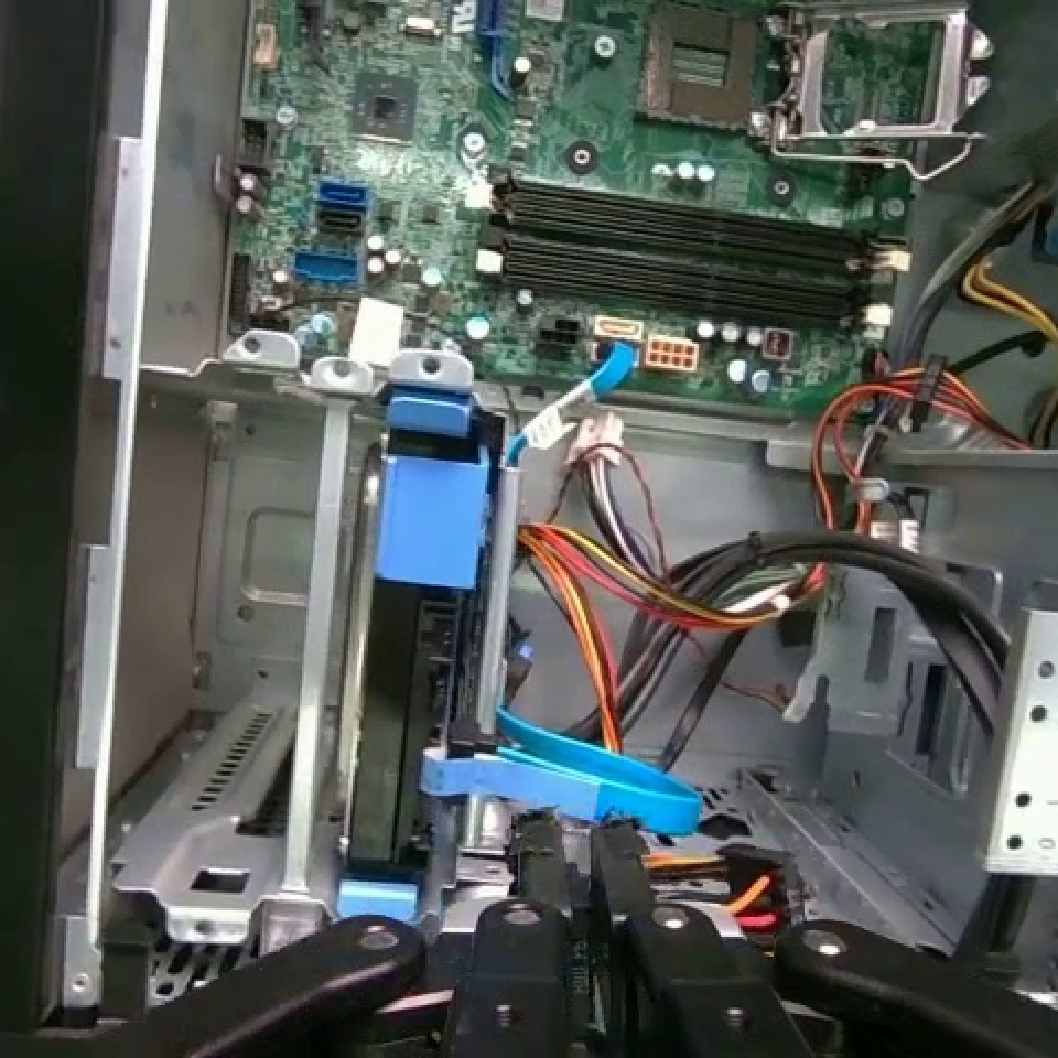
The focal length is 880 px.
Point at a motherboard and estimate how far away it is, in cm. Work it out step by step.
Pixel: (536, 175)
Opposite edges: (238, 155), (905, 221)
Apparent size = sqrt((905 - 238)**2 + (221 - 155)**2) = 670 px
Actual size ~ 24.6 cm
Depth = focal length * actual size / apparent size = 880 * 24.6 / 670 = 32.3 cm
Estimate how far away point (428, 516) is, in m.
0.184
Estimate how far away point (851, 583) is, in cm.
29.8
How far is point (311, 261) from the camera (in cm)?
31.0
